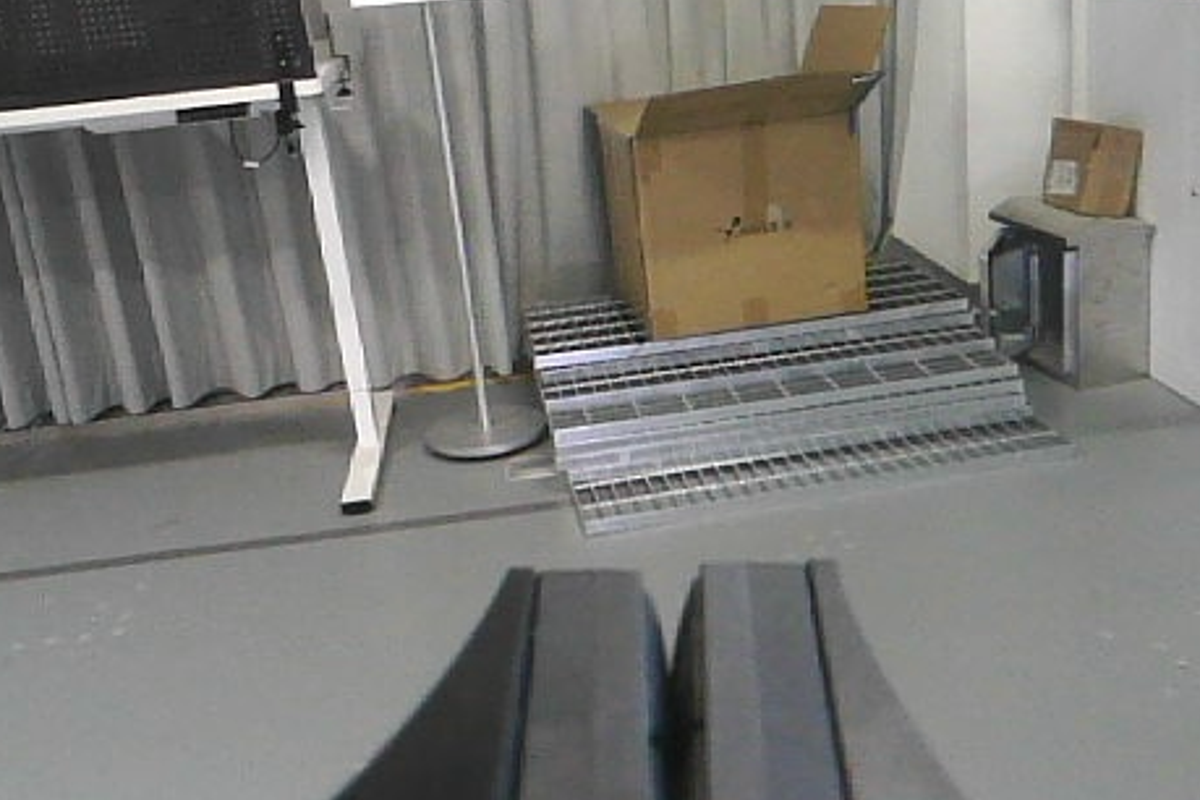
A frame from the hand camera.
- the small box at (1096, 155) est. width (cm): 20
